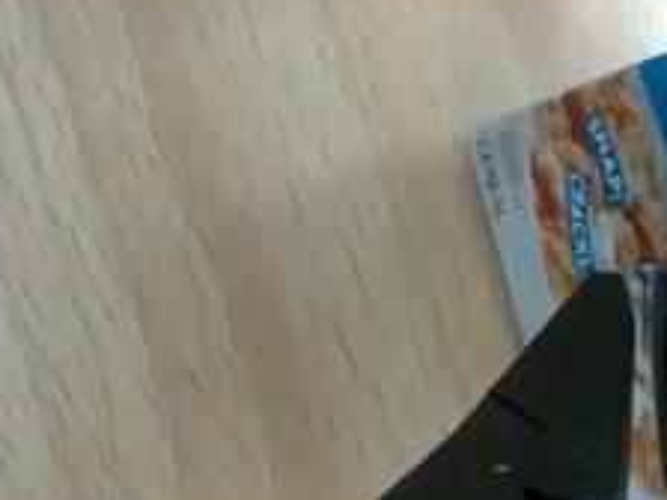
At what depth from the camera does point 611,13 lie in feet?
0.50

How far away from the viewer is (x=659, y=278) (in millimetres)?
101

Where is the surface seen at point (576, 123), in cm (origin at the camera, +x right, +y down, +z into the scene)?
(3.0, -1.5, 11.6)

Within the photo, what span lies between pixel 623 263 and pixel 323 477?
1.98 inches

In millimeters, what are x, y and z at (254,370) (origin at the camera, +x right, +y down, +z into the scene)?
(-9, 15, 134)

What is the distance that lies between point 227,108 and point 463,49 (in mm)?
36

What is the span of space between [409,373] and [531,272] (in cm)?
2.2

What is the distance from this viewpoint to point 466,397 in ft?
0.47

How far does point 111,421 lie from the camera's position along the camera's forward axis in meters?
0.13

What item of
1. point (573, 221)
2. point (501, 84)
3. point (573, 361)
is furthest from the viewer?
point (501, 84)

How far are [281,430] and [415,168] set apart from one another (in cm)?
4.0

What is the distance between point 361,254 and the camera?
139 millimetres

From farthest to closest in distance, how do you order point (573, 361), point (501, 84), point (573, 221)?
point (501, 84), point (573, 221), point (573, 361)

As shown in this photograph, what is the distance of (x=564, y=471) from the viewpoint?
0.06 metres

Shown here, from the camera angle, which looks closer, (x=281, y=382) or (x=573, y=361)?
(x=573, y=361)

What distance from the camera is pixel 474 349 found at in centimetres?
14.3

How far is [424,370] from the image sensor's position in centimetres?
14.0

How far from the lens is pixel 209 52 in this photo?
0.442ft

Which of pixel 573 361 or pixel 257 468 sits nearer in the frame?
pixel 573 361

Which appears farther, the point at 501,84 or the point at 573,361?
the point at 501,84

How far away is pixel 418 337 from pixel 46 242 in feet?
0.16

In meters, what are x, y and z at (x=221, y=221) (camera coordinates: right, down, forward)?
(-0.014, -0.004, 0.134)
